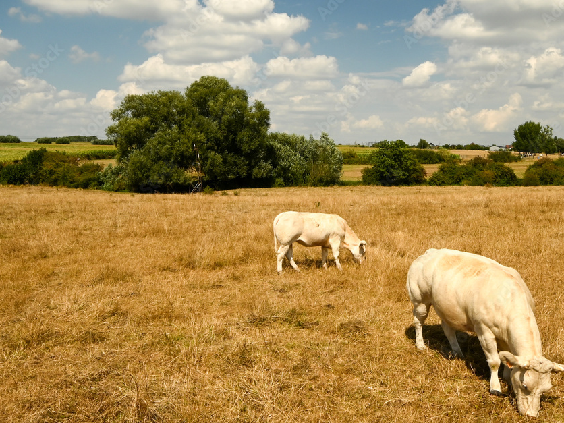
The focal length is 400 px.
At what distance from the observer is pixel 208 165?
4737cm

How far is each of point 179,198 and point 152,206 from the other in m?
6.63

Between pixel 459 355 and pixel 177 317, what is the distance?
15.4ft

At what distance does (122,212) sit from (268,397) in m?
18.1

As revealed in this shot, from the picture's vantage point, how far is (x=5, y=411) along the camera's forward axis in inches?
181

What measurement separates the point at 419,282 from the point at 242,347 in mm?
2740

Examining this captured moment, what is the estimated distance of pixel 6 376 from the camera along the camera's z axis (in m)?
5.37

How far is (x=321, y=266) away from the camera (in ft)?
35.9

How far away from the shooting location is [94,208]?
22.7 metres

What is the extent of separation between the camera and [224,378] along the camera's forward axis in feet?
17.1

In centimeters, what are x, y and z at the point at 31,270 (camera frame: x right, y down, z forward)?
(-614, 146, 994)

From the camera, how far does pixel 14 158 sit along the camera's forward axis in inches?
2754

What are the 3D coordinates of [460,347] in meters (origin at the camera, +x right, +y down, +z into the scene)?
(2.74, 2.08, 6.13)

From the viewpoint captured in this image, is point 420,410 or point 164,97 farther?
point 164,97

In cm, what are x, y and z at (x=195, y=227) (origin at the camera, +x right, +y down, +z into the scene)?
(-343, 65, 1610)

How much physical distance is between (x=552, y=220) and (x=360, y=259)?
970 centimetres

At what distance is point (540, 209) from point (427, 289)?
16.1 metres

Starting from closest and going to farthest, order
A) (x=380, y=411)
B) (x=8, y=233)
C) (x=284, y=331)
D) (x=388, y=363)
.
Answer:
1. (x=380, y=411)
2. (x=388, y=363)
3. (x=284, y=331)
4. (x=8, y=233)

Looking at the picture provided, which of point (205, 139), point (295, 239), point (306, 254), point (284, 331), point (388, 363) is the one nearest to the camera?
point (388, 363)

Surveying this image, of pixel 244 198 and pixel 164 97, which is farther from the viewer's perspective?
pixel 164 97

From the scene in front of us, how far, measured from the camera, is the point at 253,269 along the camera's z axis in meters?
10.4

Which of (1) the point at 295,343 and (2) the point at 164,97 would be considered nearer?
(1) the point at 295,343

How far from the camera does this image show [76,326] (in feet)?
22.1
